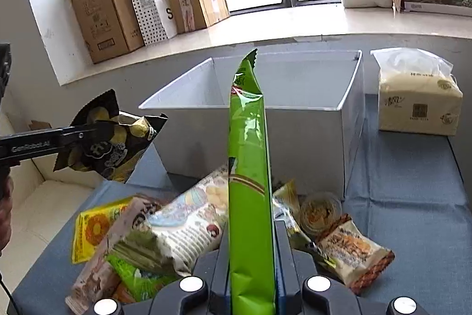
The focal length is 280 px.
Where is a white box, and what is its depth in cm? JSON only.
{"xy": [313, 92], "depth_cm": 46.4}
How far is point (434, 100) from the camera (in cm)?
34.1
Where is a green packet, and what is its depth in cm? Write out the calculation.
Position in the image: (250, 183)
Endpoints: (229, 224), (272, 220)
Span in the image = √((272 - 229)² + (224 - 220)²) = 43 px
Real span ≈ 1.3 cm
Distance = focal length · real span / span in the image = 280 · 1.3 / 43 = 8.5 cm
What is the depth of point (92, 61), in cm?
95.9
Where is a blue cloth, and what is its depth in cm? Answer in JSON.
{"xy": [405, 197], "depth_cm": 29.6}
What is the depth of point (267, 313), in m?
0.072
